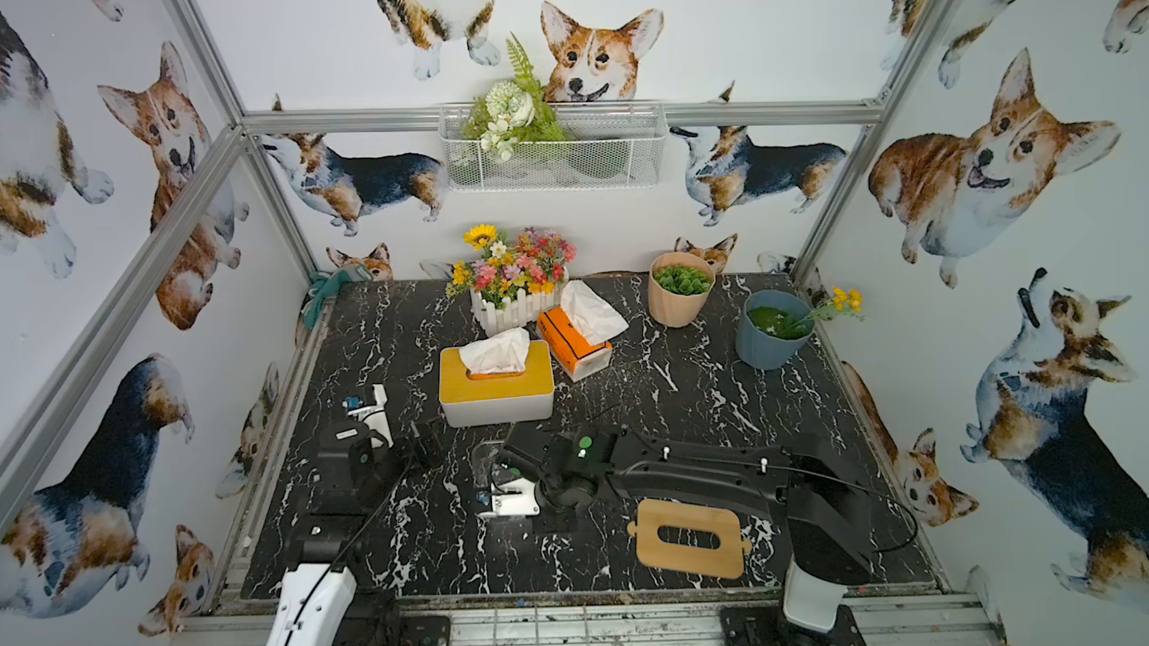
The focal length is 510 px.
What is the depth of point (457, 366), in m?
0.942
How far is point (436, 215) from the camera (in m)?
1.136
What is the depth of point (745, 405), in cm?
102.1
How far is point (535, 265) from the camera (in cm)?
103.6
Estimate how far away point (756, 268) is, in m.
1.278
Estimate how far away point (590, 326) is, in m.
1.030
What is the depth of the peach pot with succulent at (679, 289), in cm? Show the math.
Real size ~ 12.5 cm
Edges: (648, 289), (710, 289)
Apparent size = 710 - 648 = 62 px
Distance from the camera = focal length * real size / apparent size = 510 * 12.5 / 62 = 102.8 cm
